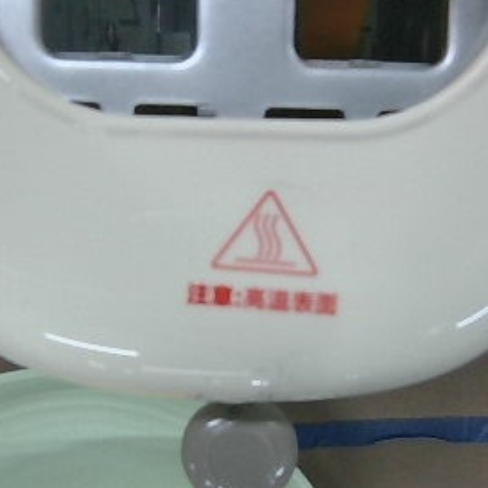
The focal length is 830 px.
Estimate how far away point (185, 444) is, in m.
0.174
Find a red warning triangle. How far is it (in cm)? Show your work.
Location: (266, 244)
Endpoints: (264, 271), (271, 190)
Size in pixels = sqrt((271 - 264)**2 + (271 - 190)**2) = 81 px
True size ~ 1.4 cm
Distance from the camera = focal length * true size / size in pixels = 830 * 1.4 / 81 = 14.3 cm
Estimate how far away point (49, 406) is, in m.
0.293
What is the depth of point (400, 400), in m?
0.307
